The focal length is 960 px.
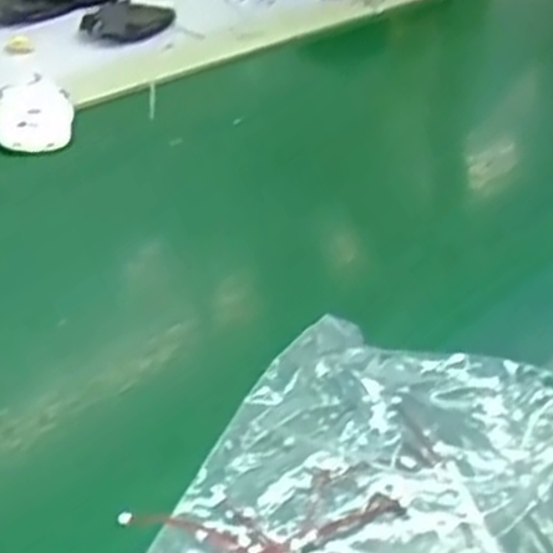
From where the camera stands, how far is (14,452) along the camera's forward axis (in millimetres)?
494

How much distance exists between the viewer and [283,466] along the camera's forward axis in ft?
1.516

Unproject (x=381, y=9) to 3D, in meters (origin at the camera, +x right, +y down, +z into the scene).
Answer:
(0.121, -0.307, 1.085)

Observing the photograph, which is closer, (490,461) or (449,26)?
(490,461)

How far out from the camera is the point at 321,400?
0.492 meters

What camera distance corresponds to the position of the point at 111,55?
35.89 inches

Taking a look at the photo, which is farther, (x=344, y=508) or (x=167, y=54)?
(x=167, y=54)

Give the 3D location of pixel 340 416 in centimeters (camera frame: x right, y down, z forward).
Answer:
(3.2, 7.0, 48.5)

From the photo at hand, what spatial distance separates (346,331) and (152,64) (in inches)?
18.63

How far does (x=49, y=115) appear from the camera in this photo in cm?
76.3

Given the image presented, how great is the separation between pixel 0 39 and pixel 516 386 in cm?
63.0

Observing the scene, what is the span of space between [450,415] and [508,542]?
7.3cm

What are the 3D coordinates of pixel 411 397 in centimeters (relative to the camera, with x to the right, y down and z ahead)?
(6.8, 6.1, 48.8)

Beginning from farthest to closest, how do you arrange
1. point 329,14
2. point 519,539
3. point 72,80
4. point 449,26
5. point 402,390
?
point 449,26
point 329,14
point 72,80
point 402,390
point 519,539

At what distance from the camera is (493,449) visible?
19.10 inches

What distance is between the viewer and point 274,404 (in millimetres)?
494

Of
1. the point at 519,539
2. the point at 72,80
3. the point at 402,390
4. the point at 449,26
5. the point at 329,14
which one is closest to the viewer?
the point at 519,539

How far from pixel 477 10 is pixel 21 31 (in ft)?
1.910

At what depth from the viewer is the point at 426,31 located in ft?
3.816

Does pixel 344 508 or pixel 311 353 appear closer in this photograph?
pixel 344 508

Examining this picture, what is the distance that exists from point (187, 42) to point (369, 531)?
2.008 feet

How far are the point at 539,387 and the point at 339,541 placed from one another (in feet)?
0.498

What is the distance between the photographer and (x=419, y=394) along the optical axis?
1.593 ft
